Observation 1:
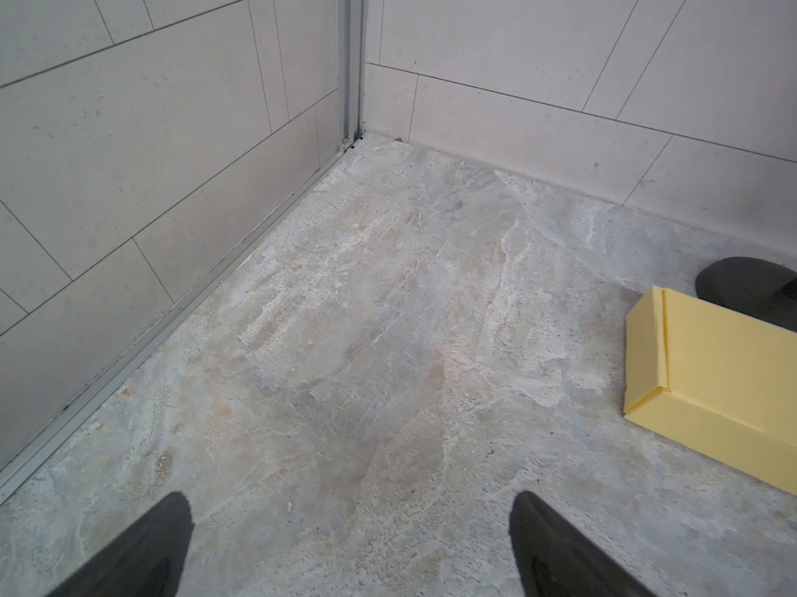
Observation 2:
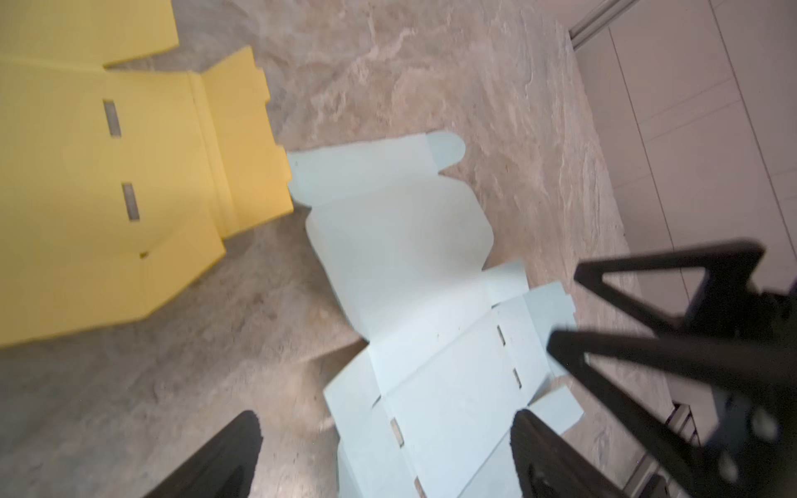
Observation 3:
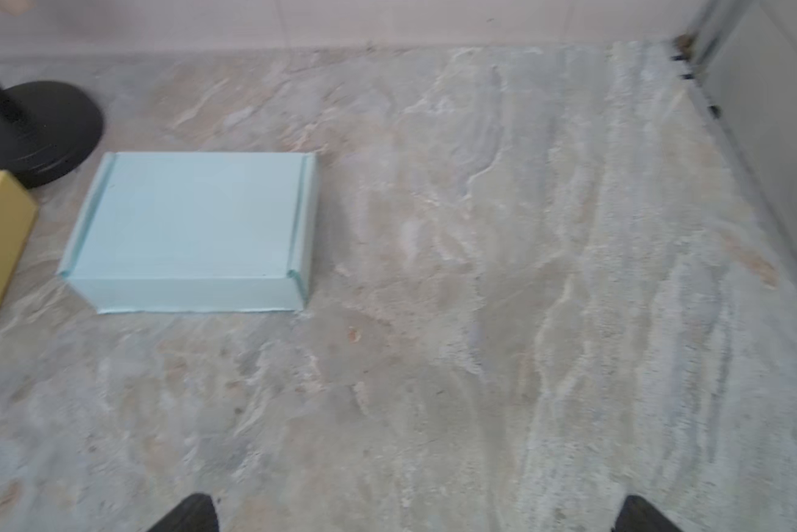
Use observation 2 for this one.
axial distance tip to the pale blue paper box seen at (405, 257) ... 15.8cm.
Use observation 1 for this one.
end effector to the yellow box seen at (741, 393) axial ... 11.9cm.
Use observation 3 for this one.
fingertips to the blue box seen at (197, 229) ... 25.4cm.
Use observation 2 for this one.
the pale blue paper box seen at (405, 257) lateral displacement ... 2.0cm right.
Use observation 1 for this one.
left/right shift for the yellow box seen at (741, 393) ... 27.2cm right.
